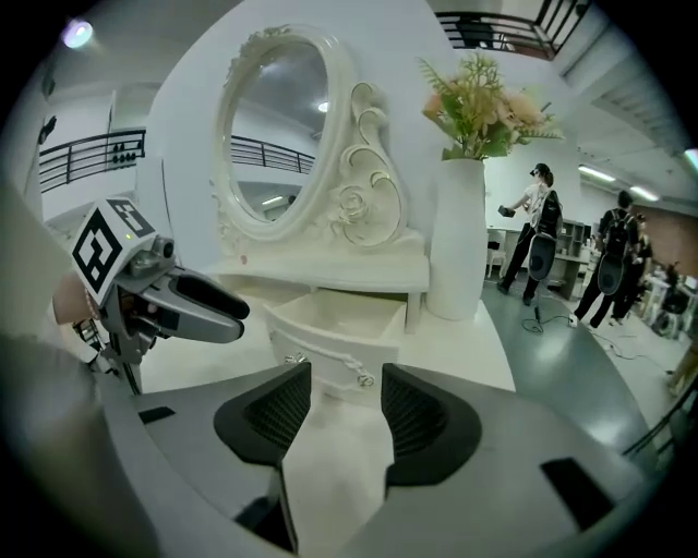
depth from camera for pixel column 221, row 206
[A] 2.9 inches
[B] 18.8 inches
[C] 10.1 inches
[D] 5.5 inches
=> B
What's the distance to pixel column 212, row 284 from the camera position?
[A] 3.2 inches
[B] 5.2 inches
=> B
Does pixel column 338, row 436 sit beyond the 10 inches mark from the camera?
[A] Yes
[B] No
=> B
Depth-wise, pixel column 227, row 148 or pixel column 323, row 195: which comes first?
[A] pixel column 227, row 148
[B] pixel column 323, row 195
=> B
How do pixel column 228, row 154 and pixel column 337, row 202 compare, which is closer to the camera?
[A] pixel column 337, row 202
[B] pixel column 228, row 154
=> A
